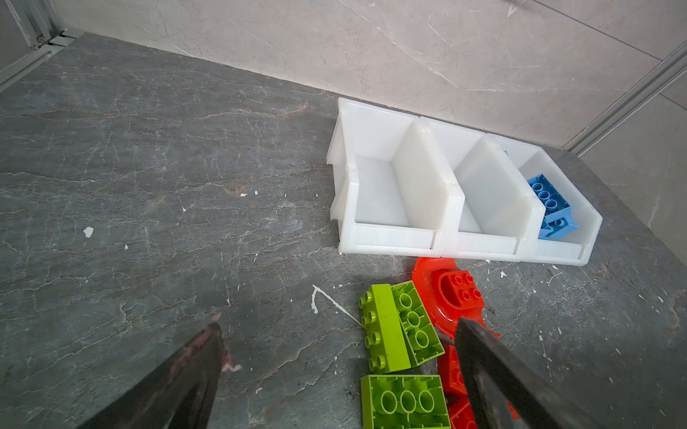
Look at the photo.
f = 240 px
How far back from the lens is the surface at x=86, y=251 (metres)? That's 0.199m.
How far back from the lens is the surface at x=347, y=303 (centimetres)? Approximately 23.6cm.
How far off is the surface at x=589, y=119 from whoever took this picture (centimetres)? It's 63.9cm away.
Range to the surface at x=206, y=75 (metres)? It's roughly 0.388m from the lens.
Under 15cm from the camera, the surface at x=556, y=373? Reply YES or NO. NO
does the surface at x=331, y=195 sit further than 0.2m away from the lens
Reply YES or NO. YES
